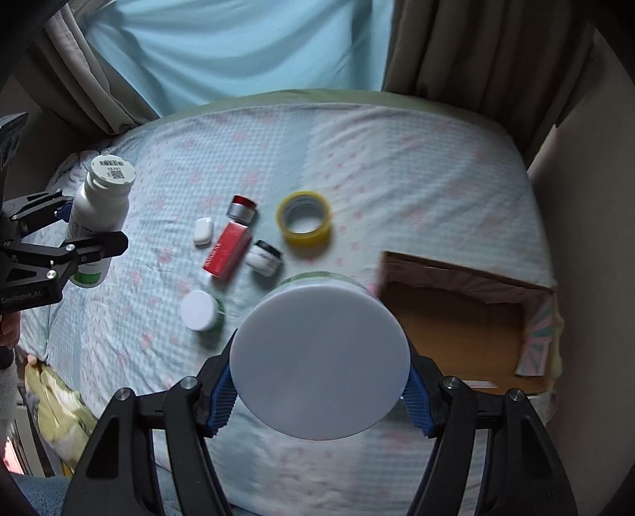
1. Find the distance between the spot at pixel column 514, row 289 and the spot at pixel column 275, row 236. Report lengths in inches. Round it. Number only.
17
2. What's nearer the camera in this picture, the spot at pixel column 514, row 289 or the spot at pixel column 407, row 130?
spot at pixel column 514, row 289
3. I need the actual distance from the spot at pixel column 479, row 238 to the spot at pixel column 348, row 164, not the on-screen one. Report lengths in inches. Round it. Number only.
12
4. Checking: how far is the spot at pixel column 312, row 193 from my camera right now, in inches? Round it. Number only.
17
5. Along the viewing direction, how far away is the spot at pixel column 348, row 164, in inches? Round it. Number only.
19
6. Estimate depth: the spot at pixel column 479, row 238. Report lengths in inches. Round it. Number only.
16
7. How far is the spot at pixel column 275, row 236 from where the picture was taken, in inches? Round it. Number only.
18
